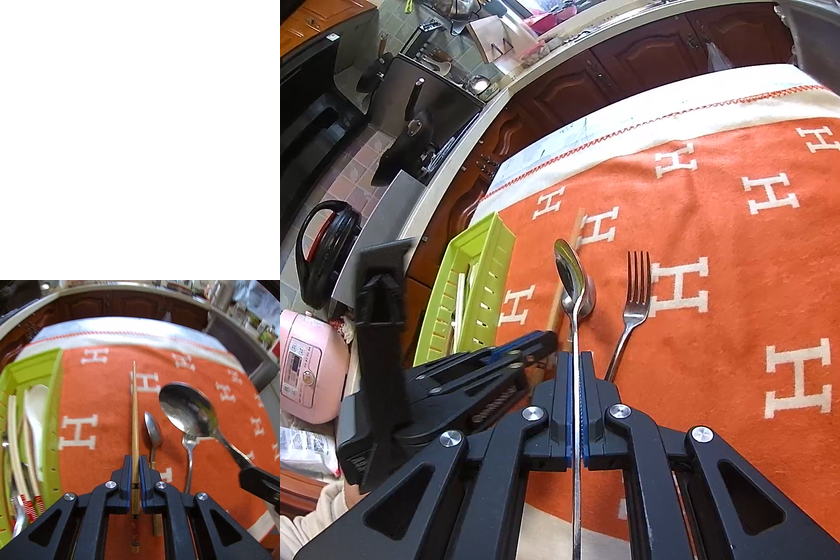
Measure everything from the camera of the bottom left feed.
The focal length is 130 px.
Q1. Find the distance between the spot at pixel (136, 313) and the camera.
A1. about 0.701m

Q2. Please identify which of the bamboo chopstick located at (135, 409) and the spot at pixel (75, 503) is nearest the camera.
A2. the spot at pixel (75, 503)

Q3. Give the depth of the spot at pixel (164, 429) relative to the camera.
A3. about 0.167m

